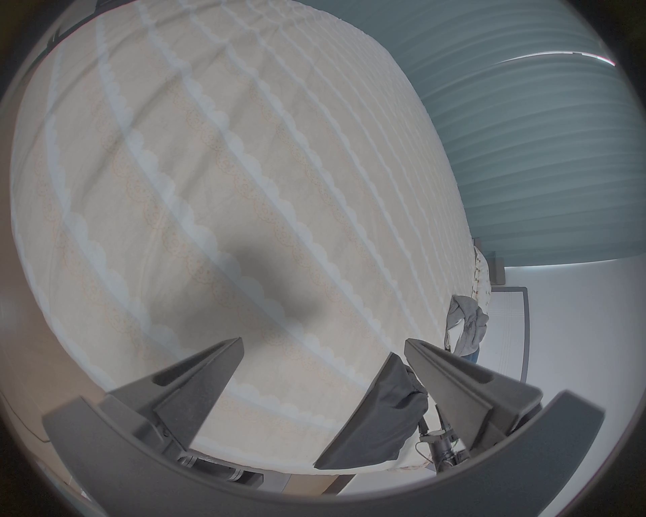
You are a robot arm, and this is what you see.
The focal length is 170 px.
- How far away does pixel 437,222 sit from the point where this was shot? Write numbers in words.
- Forty-seven centimetres.
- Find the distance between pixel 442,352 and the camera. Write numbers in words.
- Six centimetres.
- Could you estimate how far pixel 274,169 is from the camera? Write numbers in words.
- Sixteen centimetres.
